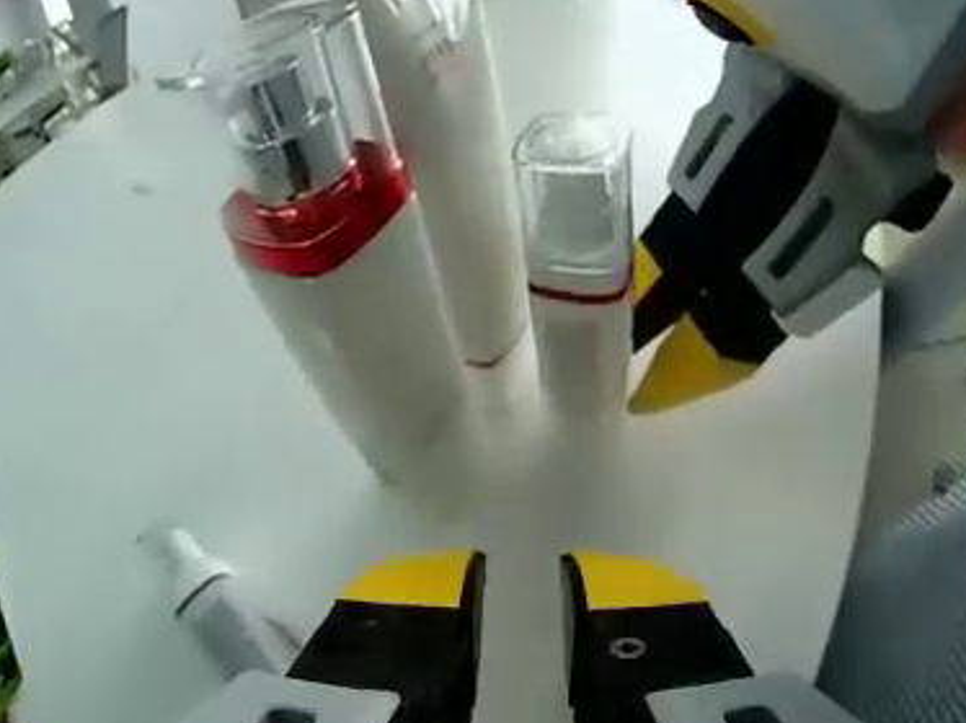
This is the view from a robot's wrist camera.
In the image, should the tube at (437, 114) move up or down to reach the tall pump bottle at (329, 244)?

down

Suppose the fingers open to 1.5 centimetres. Is the small bottle at (574, 287) narrow enough to slip between them? Answer yes or no.

no

Relative to where the small bottle at (574, 287) is in the frame, is the tube at (437, 114) up or down?

up

which direction does the small bottle at (574, 287) need to be dragged to reach the tall pump bottle at (329, 244), right or left?

left

